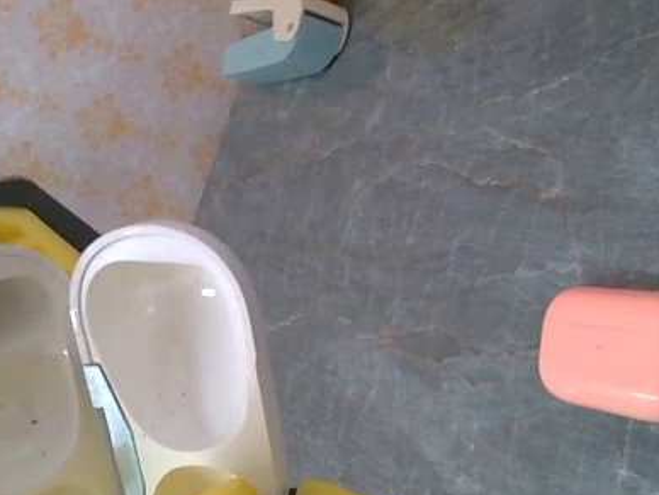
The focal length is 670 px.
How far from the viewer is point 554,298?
28.7 centimetres

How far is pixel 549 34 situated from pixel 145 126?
46.1cm

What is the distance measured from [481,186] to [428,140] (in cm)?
5.5

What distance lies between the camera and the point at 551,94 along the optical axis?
31.3cm

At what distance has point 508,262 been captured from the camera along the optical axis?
0.312 m

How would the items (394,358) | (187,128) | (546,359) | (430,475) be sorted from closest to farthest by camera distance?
(546,359), (430,475), (394,358), (187,128)

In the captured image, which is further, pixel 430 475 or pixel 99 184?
pixel 99 184

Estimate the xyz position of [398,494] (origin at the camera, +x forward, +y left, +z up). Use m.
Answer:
(0.338, -0.035, -0.126)

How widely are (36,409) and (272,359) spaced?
0.379 meters

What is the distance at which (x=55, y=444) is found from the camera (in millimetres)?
94

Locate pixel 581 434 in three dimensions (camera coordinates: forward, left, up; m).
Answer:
(0.263, -0.099, -0.073)

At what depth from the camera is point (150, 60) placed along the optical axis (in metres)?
0.658

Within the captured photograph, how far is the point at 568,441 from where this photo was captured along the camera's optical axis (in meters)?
0.267

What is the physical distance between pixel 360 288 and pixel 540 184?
0.436ft

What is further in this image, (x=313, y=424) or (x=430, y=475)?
(x=313, y=424)

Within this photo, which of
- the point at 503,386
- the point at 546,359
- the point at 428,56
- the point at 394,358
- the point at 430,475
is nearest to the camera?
the point at 546,359

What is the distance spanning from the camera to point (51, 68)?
61.7cm

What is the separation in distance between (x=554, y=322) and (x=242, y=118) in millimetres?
409

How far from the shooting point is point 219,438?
0.080 m

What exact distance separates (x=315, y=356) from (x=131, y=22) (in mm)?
401

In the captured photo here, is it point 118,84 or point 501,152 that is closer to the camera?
point 501,152

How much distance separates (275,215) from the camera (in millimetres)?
511

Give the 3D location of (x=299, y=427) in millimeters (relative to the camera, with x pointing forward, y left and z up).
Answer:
(424, 19, -116)
